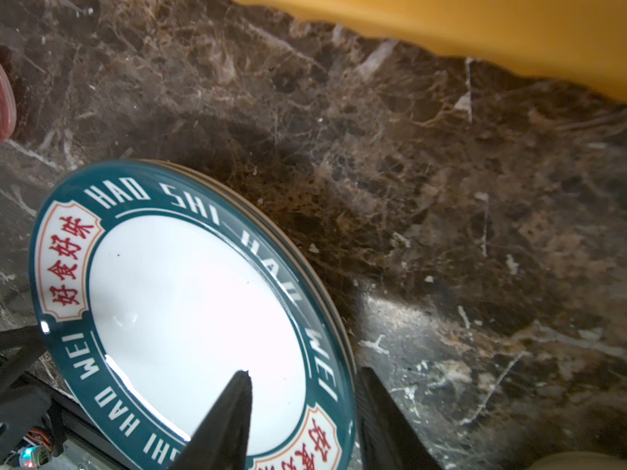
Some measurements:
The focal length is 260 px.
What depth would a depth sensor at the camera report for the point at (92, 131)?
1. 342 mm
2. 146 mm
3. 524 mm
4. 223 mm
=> 2.
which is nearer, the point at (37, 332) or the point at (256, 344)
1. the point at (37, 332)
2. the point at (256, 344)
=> 2.
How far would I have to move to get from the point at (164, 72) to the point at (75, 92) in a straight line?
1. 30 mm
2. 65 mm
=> 2.
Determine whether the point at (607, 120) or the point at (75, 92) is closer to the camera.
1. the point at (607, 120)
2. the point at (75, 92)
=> 1.
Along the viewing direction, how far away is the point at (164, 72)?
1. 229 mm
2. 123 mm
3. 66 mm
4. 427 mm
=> 2.
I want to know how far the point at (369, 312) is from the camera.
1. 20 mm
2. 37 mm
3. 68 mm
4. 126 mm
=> 4.
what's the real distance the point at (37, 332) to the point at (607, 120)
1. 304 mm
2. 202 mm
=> 1.
